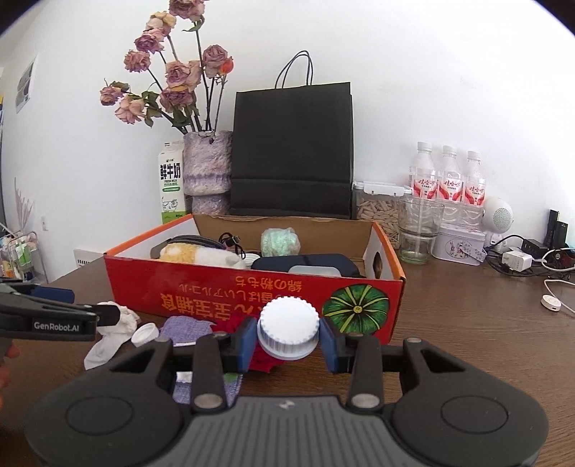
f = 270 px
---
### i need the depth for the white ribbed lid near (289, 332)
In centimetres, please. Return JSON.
{"value_cm": 14}

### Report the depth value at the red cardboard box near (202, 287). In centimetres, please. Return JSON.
{"value_cm": 25}

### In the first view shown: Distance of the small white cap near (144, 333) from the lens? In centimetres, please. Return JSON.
{"value_cm": 23}

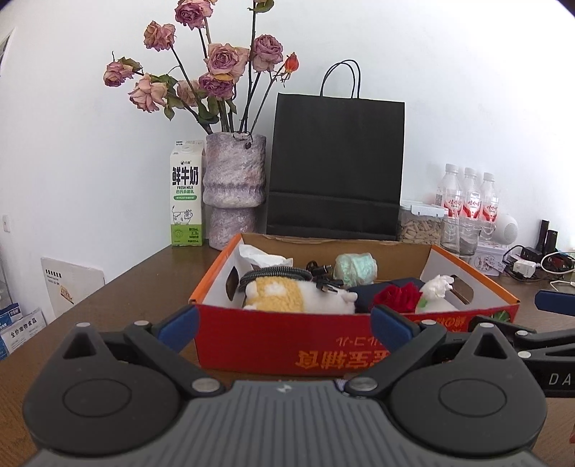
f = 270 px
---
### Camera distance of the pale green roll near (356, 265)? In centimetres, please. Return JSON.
{"value_cm": 36}

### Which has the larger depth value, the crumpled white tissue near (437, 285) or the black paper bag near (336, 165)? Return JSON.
{"value": "black paper bag"}

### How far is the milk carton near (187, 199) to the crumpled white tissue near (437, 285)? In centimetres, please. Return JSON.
{"value_cm": 50}

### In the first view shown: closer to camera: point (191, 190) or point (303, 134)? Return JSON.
{"value": "point (303, 134)"}

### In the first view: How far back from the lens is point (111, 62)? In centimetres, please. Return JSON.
{"value_cm": 64}

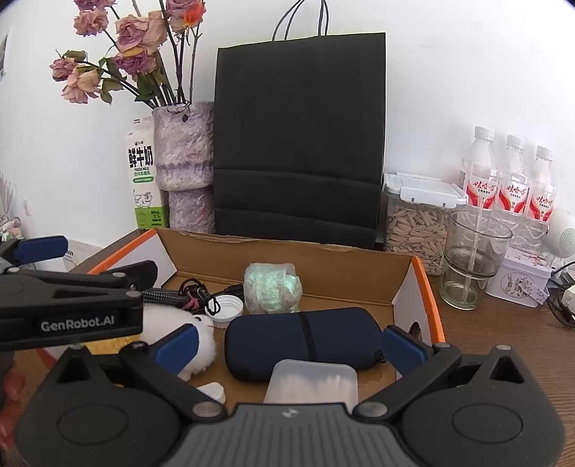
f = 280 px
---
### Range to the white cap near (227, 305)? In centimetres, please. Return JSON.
{"value_cm": 29}

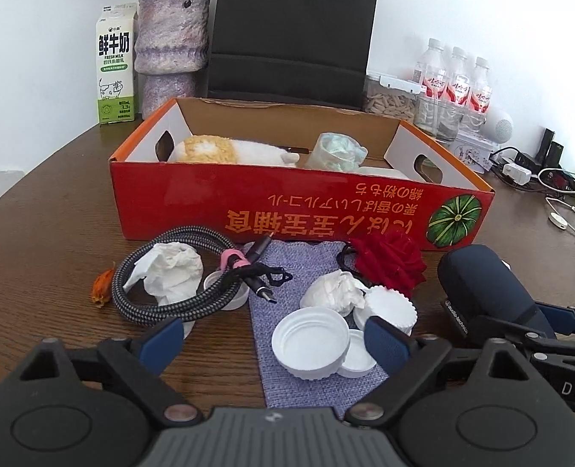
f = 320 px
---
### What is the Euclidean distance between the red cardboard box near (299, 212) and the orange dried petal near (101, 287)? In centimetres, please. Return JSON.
{"value_cm": 15}

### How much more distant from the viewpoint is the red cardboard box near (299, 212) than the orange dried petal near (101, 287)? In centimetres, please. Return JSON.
{"value_cm": 6}

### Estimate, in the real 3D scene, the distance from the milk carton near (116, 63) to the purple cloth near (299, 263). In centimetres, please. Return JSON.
{"value_cm": 50}

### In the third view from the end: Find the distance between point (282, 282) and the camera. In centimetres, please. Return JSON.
{"value_cm": 27}

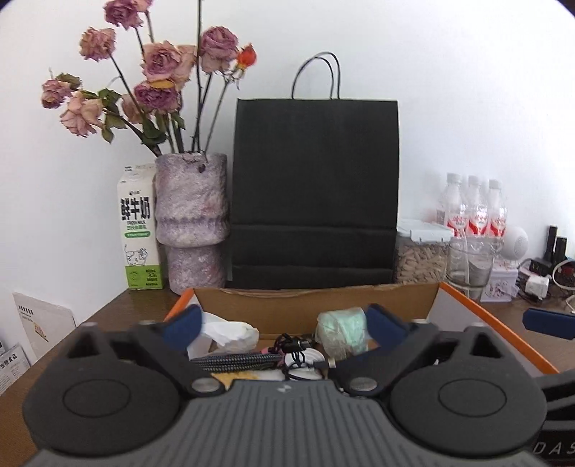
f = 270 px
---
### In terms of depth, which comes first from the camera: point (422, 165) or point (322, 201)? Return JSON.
{"value": "point (322, 201)"}

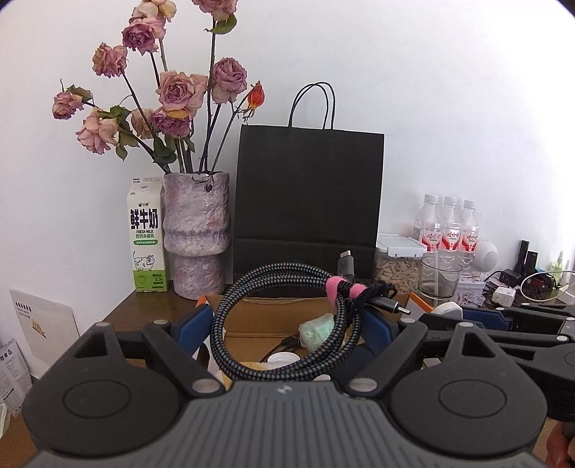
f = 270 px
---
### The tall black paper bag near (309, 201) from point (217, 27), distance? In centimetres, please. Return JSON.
{"value_cm": 32}

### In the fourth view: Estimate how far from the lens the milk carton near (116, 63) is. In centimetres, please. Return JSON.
{"value_cm": 45}

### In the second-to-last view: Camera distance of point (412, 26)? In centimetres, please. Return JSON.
{"value_cm": 40}

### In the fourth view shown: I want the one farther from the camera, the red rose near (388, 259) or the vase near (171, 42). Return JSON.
{"value": "vase"}

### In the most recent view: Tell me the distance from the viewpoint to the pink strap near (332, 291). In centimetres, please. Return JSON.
{"value_cm": 15}

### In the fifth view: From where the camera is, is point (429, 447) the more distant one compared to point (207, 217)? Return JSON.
{"value": false}

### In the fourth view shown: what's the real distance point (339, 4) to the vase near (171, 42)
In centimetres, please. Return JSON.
{"value_cm": 27}

